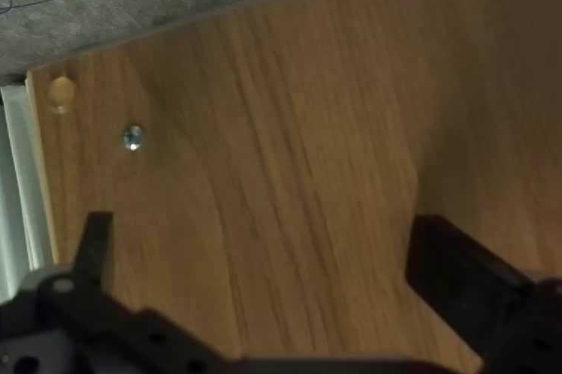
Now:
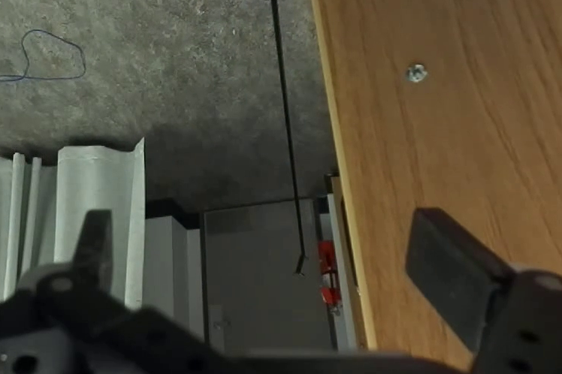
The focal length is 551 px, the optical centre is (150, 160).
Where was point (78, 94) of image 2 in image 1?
[70, 10]
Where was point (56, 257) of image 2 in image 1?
hidden
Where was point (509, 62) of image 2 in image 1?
hidden
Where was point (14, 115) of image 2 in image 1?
[13, 44]
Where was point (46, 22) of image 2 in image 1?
out of view
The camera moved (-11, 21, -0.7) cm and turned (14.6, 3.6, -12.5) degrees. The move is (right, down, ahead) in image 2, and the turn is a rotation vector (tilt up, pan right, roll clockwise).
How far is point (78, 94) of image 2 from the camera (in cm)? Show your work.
In image 1: (70, 10)
Lens distortion: small
With the camera's turn undone = (70, 10) rotated by (-14.6, -3.6, 12.5) degrees = (57, 135)
Parallax in y = 135 - 94 = 41 px
Pixels from centre = 135 - 160 = -25 px
Depth = (focal length * move down - pixels from centre * move ahead) / parallax = (551 * 21 - (-25) * (-0.7)) / 41 = (11571 - 17.5) / 41 = 11553.5 / 41 = 281.8 cm
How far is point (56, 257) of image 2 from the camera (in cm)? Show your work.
In image 1: hidden, so can't triangulate
Depth: about 284.7 cm
